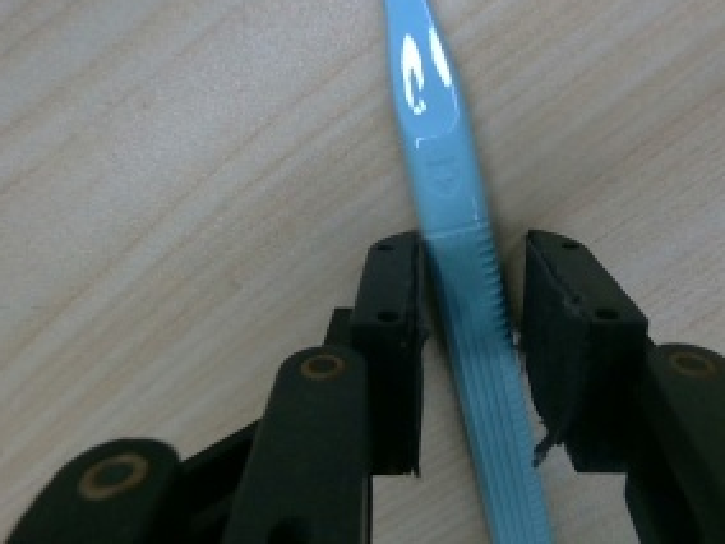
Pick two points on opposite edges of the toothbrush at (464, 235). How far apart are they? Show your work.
Actual size ≈ 1.3 cm
Opposite edges: (426, 244), (491, 230)
Size in the image = √((491 − 426)² + (244 − 230)²) = 66 px
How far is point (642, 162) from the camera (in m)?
0.105
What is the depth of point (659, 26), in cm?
10.0
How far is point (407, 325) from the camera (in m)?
0.071
